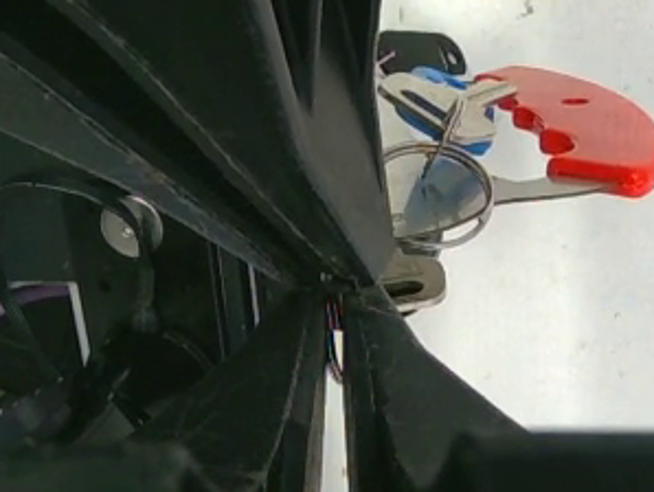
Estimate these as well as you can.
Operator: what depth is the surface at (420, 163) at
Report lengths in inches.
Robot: ~6.7 inches
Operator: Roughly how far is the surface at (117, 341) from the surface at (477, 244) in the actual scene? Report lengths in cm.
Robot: ~17.1 centimetres
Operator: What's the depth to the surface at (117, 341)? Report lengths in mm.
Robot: ~406 millimetres
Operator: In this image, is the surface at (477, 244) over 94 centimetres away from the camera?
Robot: Nope
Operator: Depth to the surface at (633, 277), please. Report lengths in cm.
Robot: ~36.8 centimetres
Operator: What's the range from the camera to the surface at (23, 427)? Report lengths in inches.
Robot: ~11.8 inches
